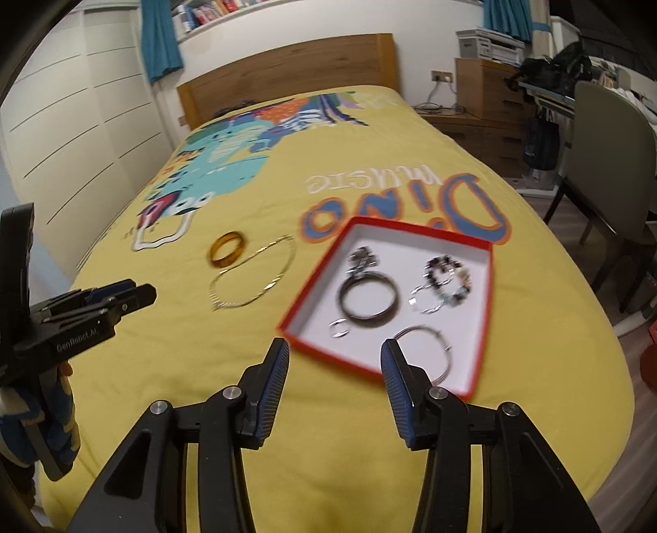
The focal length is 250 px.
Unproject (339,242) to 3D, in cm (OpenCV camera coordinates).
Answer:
(0.7, -5.0, 34.0)

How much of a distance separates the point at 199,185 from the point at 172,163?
682 millimetres

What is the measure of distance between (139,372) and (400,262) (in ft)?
1.360

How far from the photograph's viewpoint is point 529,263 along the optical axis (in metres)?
0.286

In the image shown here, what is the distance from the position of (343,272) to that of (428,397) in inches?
10.58

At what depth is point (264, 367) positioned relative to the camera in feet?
0.274

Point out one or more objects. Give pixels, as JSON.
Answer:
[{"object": "dark bangle", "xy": [368, 302]}, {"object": "beaded bracelet", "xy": [446, 275]}]

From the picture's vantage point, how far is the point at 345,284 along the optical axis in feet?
1.038

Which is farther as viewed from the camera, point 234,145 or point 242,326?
point 234,145

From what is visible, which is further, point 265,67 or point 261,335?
point 265,67

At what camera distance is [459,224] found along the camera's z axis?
352 mm

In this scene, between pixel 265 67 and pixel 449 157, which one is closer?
pixel 449 157

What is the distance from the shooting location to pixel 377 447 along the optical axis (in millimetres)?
185

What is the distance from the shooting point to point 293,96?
1.183 meters

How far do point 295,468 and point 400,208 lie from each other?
0.383 meters

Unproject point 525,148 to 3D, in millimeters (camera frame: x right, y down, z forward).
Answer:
(1173, -807, 1060)

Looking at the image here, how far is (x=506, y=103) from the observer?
1007mm

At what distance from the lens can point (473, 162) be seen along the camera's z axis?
52.3 centimetres
